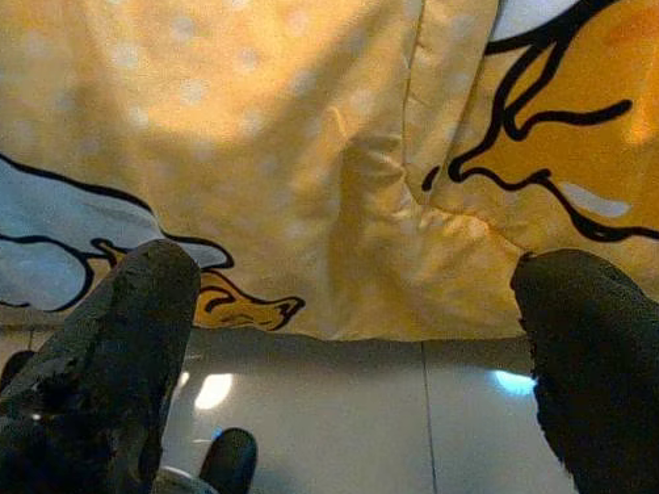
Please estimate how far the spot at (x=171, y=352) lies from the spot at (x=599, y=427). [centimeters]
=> 6.3 centimeters
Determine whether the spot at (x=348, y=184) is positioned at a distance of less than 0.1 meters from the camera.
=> no
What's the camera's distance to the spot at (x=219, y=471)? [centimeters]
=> 64.7 centimeters
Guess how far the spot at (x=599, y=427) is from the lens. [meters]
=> 0.078 meters
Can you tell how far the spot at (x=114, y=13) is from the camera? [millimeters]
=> 212 millimeters
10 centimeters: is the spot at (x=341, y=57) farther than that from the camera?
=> yes
